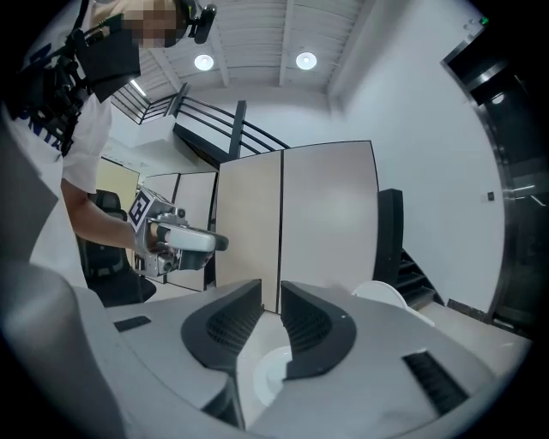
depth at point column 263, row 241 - 1.3 meters.
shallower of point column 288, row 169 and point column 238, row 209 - Point column 288, row 169.
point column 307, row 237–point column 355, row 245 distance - 0.4 meters.
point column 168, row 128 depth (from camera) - 1.6 meters.
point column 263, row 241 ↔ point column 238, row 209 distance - 0.5 meters.
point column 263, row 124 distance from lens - 3.3 meters.
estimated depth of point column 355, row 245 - 1.0 meters.
